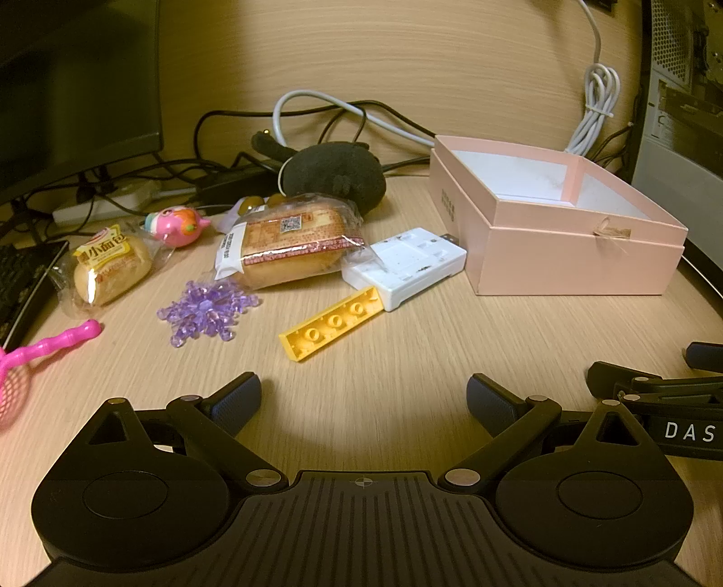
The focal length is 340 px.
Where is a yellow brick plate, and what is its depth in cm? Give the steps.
Location: (332, 323)
Edge pixels: (325, 310), (340, 337)
Apparent size = sqrt((340 - 325)^2 + (337 - 310)^2) = 31 px
Real size ≈ 1.8 cm
Distance = focal length * real size / apparent size = 340 * 1.8 / 31 = 19.7 cm
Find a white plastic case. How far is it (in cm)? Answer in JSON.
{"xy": [406, 267], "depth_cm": 21.3}
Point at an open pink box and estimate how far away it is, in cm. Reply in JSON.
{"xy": [583, 257], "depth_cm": 19.7}
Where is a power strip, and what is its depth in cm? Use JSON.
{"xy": [104, 206], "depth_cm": 34.4}
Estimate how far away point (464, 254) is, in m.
0.225
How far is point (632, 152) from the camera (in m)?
0.288
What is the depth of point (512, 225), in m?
0.188
